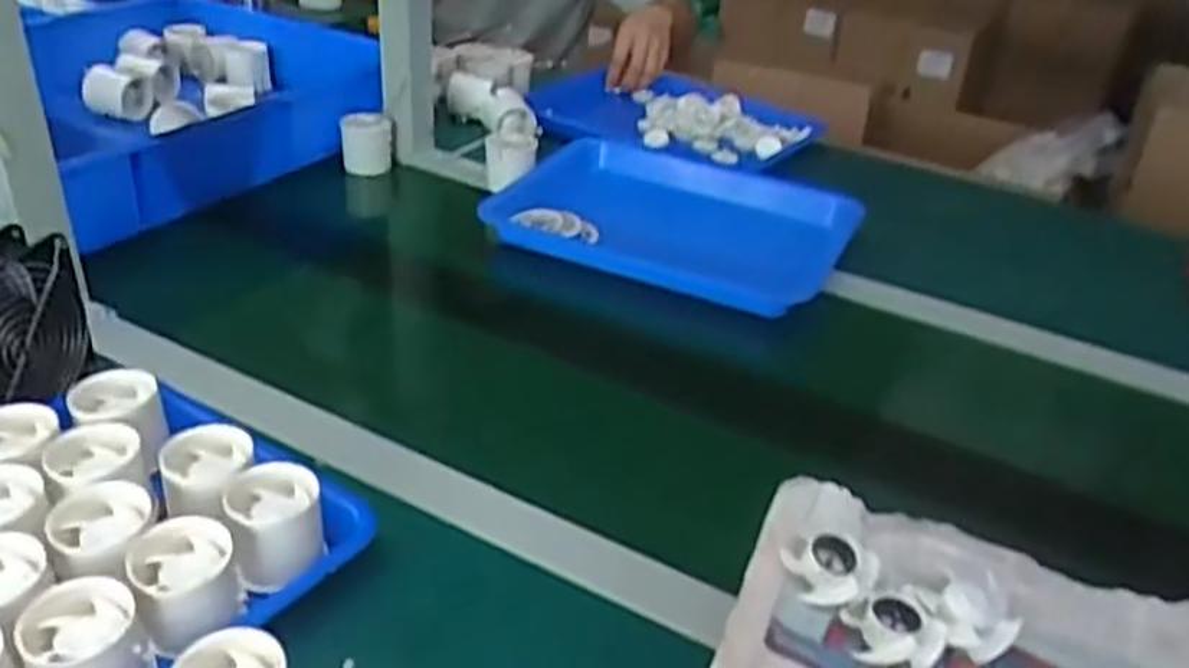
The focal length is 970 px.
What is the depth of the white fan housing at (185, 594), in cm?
51.0
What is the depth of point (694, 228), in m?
1.002
